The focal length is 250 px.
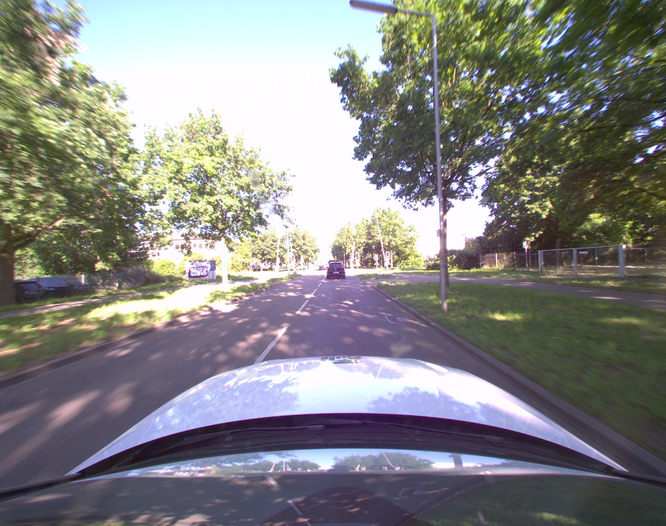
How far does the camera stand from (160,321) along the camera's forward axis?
7.01 meters

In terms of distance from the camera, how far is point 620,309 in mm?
6089

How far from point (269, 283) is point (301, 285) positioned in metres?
4.52

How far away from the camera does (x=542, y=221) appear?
72.3ft

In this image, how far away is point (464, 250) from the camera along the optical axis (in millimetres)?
28950

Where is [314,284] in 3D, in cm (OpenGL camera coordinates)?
(-176, -170, -1879)

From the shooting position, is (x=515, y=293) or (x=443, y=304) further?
(x=515, y=293)

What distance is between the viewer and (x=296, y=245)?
173 ft

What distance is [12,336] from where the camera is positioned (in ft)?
18.7

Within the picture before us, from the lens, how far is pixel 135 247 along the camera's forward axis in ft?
81.9

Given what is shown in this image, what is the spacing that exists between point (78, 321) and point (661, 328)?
1379 centimetres

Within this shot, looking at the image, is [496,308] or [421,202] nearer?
[496,308]

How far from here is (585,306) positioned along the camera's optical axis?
6.53 m

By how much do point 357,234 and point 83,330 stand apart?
1927 inches

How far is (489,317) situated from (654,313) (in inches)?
134

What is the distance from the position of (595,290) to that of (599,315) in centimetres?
494

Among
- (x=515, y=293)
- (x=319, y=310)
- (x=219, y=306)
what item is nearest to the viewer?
(x=319, y=310)

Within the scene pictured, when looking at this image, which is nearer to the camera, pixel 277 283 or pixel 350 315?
pixel 350 315

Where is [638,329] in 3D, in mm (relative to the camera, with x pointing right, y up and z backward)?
(5333, -1193, -4417)

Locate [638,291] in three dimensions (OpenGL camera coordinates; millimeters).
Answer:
(10237, -999, -8490)

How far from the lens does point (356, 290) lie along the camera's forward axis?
1396 centimetres

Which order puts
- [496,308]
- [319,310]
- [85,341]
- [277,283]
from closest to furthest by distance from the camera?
[85,341] → [496,308] → [319,310] → [277,283]

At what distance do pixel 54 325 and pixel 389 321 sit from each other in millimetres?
9107
